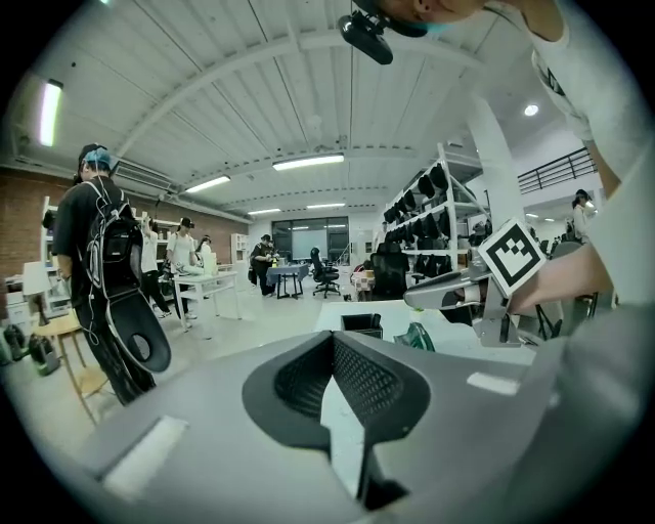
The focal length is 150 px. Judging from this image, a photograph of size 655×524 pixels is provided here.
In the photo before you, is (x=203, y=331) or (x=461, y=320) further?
(x=203, y=331)

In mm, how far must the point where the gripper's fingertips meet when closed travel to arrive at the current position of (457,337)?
536

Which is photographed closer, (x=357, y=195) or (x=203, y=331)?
(x=203, y=331)

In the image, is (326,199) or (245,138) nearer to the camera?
(245,138)

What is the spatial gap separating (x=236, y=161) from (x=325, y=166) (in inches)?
70.09

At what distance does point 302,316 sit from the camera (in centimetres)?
240.8

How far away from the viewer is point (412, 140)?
6.639 feet

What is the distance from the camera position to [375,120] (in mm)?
1680

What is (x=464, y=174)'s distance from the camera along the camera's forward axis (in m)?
1.217

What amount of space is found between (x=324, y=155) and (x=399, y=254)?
1.833m

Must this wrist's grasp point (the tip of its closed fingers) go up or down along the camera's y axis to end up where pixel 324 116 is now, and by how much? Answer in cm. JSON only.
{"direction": "up", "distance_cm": 194.8}

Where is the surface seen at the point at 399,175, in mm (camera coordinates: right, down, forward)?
(1704, -1998, 3281)

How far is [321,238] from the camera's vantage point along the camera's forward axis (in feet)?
14.953

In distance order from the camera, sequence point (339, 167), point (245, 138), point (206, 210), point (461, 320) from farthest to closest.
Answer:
point (206, 210) → point (339, 167) → point (245, 138) → point (461, 320)

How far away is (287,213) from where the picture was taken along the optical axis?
14.902 feet

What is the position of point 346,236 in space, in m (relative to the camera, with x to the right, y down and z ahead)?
(0.513, -0.626, 4.493)

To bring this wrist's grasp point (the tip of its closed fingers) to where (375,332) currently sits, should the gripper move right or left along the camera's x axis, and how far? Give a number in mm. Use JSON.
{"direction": "right", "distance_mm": 89}

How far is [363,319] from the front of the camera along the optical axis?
37.9 centimetres

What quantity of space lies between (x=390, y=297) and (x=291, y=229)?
3.651 meters

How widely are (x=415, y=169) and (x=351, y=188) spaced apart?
180.5 centimetres

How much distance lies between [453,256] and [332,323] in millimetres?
1157

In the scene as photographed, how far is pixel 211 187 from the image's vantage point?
124.88 inches

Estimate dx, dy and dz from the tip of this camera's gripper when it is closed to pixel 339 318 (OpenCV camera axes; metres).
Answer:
(0.036, 0.206, 0.521)

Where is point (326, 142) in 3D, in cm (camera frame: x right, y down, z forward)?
(-3.3, -190.1, 219.5)

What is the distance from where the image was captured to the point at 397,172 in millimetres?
3162

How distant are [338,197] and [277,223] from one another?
2018 millimetres

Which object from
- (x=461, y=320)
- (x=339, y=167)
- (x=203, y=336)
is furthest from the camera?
(x=339, y=167)
